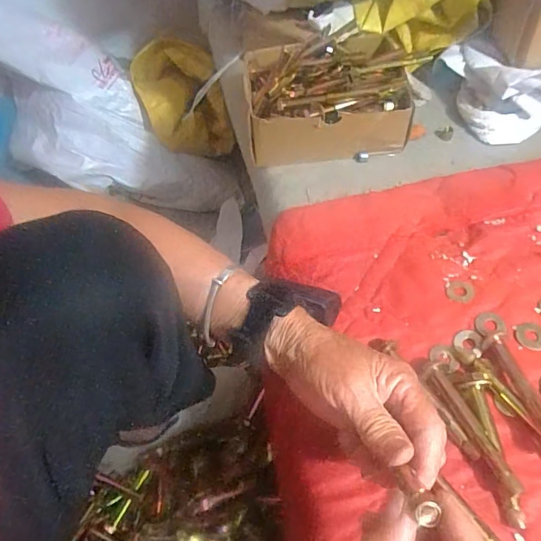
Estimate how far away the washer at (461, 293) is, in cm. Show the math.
Opposite edges: (445, 291), (474, 291)
Real size ≈ 2.7 cm
Size in the image = 474 - 445 = 29 px
Focal length ≈ 460 px
Depth = focal length * real size / size in the image = 460 * 2.7 / 29 = 42.8 cm
